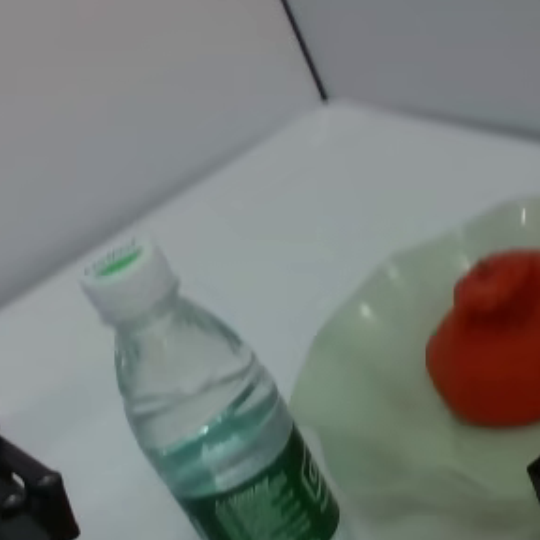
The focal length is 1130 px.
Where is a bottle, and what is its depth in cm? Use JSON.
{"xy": [207, 411], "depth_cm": 43.6}
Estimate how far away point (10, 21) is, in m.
0.837
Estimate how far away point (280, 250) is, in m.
0.785
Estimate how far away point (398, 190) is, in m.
0.789
